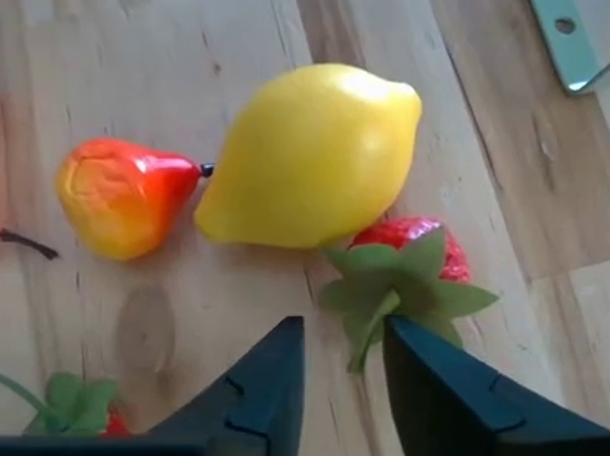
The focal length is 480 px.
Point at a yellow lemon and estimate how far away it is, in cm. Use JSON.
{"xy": [314, 162], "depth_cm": 10.8}
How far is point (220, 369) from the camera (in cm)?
13.1
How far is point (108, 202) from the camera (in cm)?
11.4
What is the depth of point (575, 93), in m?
0.154
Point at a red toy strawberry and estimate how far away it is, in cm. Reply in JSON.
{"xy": [402, 266], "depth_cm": 10.8}
